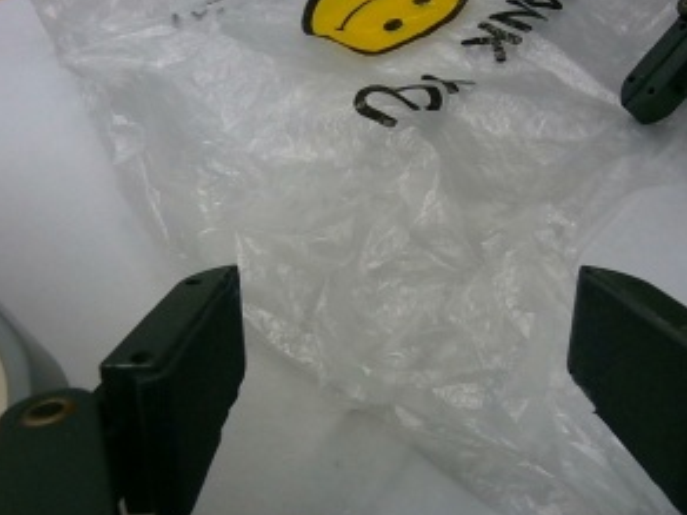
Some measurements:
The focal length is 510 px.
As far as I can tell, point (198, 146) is 26.0 cm from the camera.
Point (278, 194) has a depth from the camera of 23.5 cm.
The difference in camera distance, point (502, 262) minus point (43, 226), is -4.0 cm.
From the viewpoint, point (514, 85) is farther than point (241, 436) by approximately 9.1 cm.
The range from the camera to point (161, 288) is 21.1 cm.
